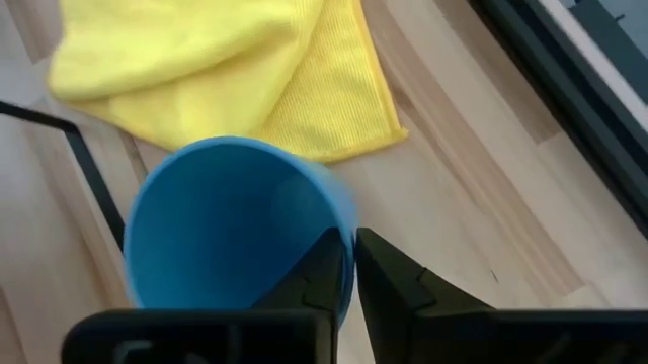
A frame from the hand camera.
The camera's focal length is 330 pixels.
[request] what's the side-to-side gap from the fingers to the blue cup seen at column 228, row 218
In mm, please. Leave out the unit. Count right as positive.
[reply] -51
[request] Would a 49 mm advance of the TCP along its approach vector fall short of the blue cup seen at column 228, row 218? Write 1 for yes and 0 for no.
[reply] 0
